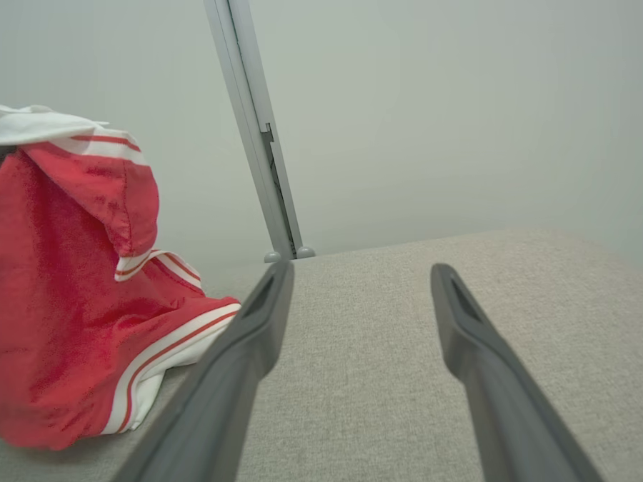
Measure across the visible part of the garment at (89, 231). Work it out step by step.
Physical span ≈ 19.9 cm
Endpoints: (78, 118), (111, 432)
Apparent span = √((111 - 78)² + (432 - 118)²) = 316 px
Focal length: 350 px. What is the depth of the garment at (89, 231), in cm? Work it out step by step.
Depth = focal length · physical span / apparent span = 350 · 19.9 / 316 = 22.0 cm
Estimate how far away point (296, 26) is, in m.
0.553
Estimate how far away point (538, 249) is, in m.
0.392
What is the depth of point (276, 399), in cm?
24.1
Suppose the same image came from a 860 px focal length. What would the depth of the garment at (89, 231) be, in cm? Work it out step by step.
Depth = focal length · physical span / apparent span = 860 · 19.9 / 316 = 54.2 cm
